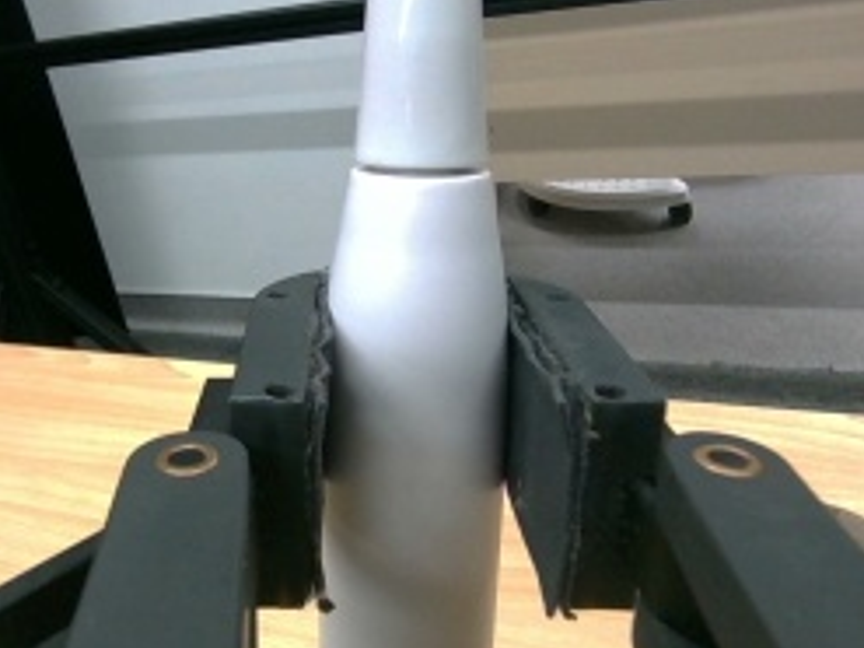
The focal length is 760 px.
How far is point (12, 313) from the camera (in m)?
1.49
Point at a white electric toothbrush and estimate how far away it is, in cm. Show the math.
Pixel: (414, 267)
Opposite edges: (330, 289), (505, 292)
Span in the image = sqrt((505 - 330)^2 + (292 - 289)^2) = 175 px
Physical span ≈ 2.2 cm
Depth = focal length * physical span / span in the image = 760 * 2.2 / 175 = 9.6 cm
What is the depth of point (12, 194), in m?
1.42
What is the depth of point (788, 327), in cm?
134.5
